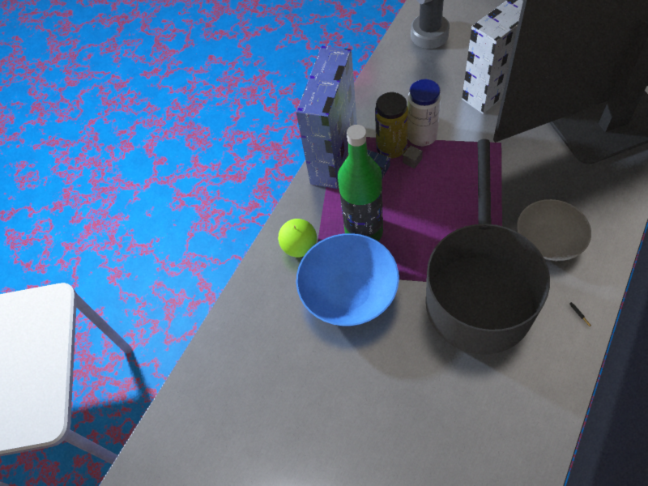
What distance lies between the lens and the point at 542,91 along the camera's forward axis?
3.744 feet

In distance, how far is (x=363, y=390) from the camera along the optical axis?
1083mm

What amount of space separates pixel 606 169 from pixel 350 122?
524mm

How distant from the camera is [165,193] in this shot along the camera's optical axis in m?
2.412

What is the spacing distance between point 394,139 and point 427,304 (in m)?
0.353

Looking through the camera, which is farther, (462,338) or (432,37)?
(432,37)

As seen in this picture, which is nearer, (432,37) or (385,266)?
(385,266)

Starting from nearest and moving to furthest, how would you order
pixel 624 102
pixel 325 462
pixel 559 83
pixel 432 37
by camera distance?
pixel 325 462 < pixel 559 83 < pixel 624 102 < pixel 432 37

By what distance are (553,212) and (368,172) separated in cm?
40.7

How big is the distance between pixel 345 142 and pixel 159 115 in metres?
1.552

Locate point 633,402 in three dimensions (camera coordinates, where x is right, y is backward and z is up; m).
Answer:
(0.686, -1.391, -0.355)

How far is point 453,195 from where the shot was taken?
1262 millimetres

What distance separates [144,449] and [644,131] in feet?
3.758

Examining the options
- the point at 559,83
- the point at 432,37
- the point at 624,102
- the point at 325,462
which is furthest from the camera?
the point at 432,37

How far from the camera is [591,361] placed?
107.0 cm

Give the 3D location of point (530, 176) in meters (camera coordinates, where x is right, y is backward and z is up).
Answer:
(0.417, -1.268, 0.134)

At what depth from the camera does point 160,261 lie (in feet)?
7.420

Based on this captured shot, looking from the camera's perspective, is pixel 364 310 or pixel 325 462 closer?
pixel 325 462

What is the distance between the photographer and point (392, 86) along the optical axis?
1.425 meters

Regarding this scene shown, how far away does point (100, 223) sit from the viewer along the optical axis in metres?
2.371

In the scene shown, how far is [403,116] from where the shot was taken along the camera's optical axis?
1220 millimetres

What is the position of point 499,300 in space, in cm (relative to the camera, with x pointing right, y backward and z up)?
(31.8, -113.7, -10.4)

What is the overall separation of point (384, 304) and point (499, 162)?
413mm
